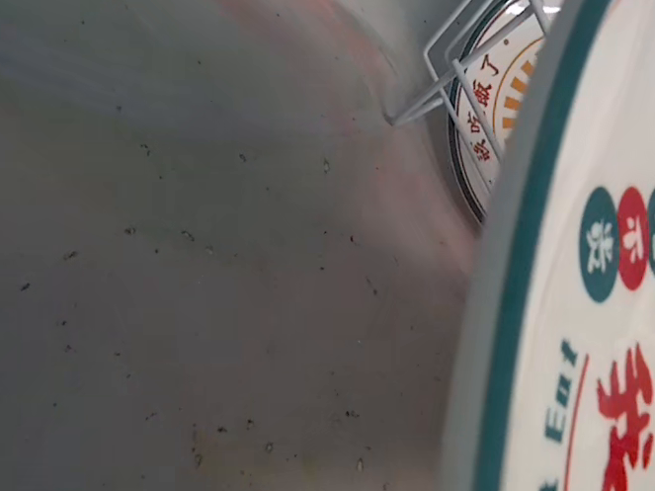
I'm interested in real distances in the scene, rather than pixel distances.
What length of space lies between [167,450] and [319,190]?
13.6 centimetres

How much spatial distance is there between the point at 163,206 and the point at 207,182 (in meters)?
0.02

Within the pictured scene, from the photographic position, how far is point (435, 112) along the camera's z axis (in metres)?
0.42

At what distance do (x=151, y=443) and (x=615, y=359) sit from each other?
0.17m

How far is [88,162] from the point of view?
262mm

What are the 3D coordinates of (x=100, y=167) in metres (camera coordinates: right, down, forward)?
(-0.075, -0.025, 0.264)

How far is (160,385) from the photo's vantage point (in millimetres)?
247

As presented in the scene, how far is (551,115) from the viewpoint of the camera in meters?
0.07

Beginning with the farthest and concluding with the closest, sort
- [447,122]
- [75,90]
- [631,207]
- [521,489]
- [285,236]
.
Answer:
[447,122] → [285,236] → [75,90] → [631,207] → [521,489]

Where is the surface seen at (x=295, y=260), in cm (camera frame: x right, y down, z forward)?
(-1.1, 0.7, 30.5)

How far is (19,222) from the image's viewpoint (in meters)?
0.24

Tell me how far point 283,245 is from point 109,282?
0.08 m

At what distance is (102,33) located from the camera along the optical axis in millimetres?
288

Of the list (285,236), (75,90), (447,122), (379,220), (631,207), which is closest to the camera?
(631,207)

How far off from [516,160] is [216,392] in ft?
0.67

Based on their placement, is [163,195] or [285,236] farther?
[285,236]

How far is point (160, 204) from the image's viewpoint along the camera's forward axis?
10.80 inches

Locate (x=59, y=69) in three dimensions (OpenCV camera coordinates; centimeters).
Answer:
(-9.0, -5.8, 27.0)

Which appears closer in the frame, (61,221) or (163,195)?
(61,221)

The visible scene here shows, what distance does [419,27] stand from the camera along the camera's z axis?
1.484 ft

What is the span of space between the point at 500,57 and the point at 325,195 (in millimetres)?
138

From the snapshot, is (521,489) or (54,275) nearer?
(521,489)

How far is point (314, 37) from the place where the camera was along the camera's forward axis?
0.37 meters
